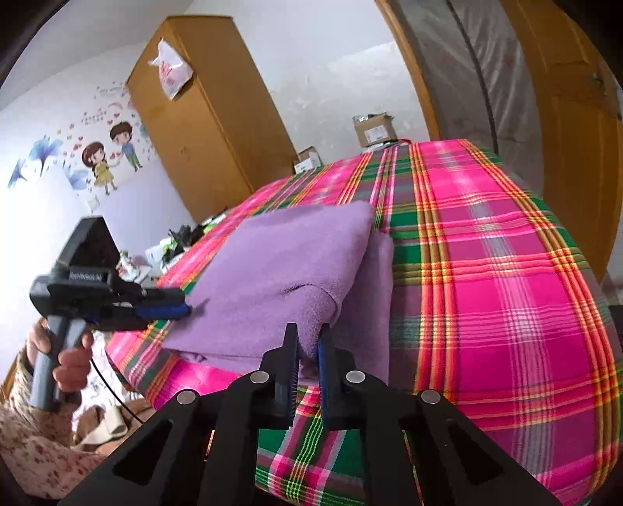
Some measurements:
1. What's the camera depth reading for the bed cover at (506, 292)?
152 mm
2. What's the range from the camera to the point at (259, 389)?
75 mm
3. Okay, the point at (116, 327) versus the point at (145, 358): which one's closer to the camera?
the point at (116, 327)
4. So how far away from us is the point at (171, 373) in this picture?
227 mm
5. Please compute the straight-line distance between the bed cover at (506, 292) and the point at (259, 389).
199 mm
6. how far is the point at (116, 327) from the point at (485, 248) in real life
409 mm
7. Compute the depth of the point at (145, 383) in camera coordinates.
228 mm
